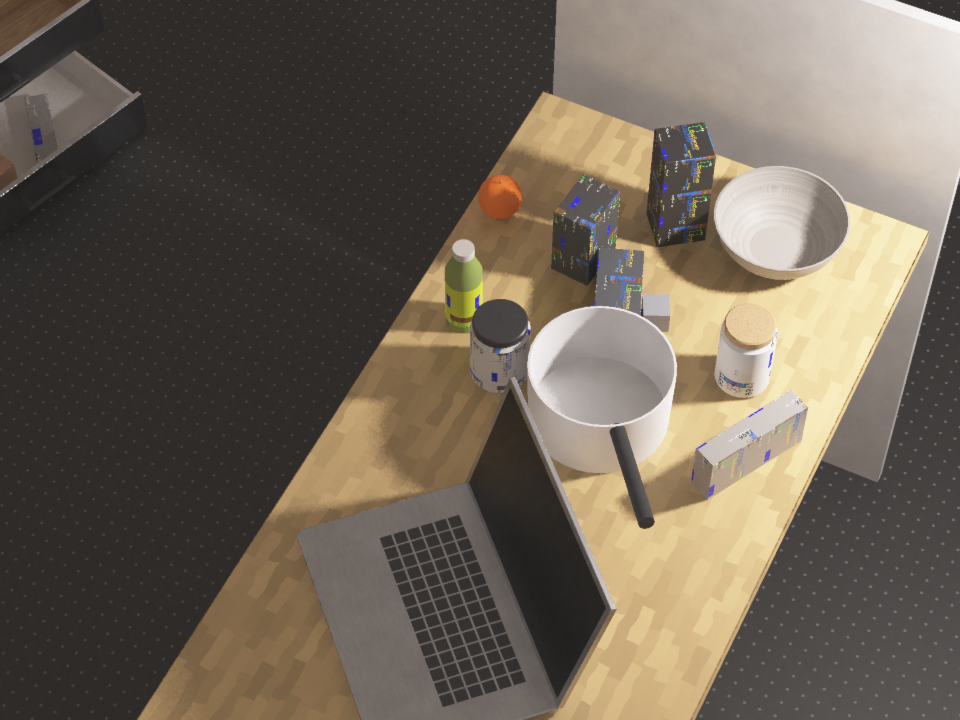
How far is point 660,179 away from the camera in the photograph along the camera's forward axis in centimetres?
323.2

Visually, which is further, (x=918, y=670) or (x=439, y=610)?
(x=918, y=670)

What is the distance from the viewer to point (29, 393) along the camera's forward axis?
4.098m

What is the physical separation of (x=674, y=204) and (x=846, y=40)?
33.3 cm

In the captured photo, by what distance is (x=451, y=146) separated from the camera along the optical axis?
4447 mm

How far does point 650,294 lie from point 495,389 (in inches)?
10.46

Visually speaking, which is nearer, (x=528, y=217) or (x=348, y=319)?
(x=528, y=217)

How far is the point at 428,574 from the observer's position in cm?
299.3

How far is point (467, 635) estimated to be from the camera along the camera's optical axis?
293.8 cm

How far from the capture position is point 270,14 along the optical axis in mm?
4656

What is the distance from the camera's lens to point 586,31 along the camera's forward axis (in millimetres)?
3465

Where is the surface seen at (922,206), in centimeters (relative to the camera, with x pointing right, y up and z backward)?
(66.0, 22.9, -341.5)

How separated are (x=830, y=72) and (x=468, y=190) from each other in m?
1.212

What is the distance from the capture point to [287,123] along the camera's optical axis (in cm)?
448.1

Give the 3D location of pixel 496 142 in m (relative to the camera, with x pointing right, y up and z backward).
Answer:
(0.032, 0.423, -4.454)

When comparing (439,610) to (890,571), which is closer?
(439,610)

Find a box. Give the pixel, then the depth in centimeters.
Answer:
[749,444], 303.3 centimeters

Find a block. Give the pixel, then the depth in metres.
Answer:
[656,310], 3.218 metres

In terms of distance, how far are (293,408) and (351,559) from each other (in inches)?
43.34
